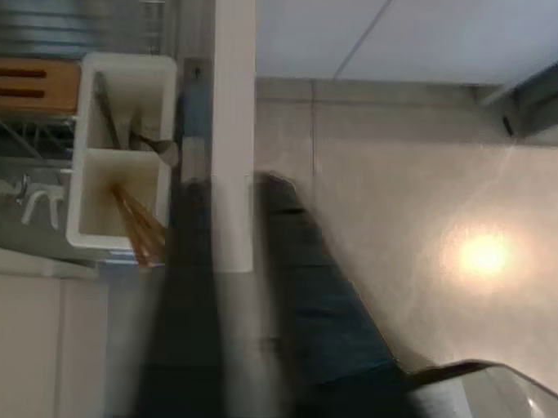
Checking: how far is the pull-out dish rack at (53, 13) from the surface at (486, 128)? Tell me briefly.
About 0.845 m apart.

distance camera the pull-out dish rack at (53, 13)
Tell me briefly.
It's 0.544 m away.

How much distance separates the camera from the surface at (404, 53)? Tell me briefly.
The surface at (404, 53) sits about 0.863 m away.

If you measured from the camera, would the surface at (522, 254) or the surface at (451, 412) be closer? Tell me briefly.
Pretty sure it's the surface at (451, 412).

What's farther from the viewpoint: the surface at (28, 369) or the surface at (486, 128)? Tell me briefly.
I'd go with the surface at (486, 128).

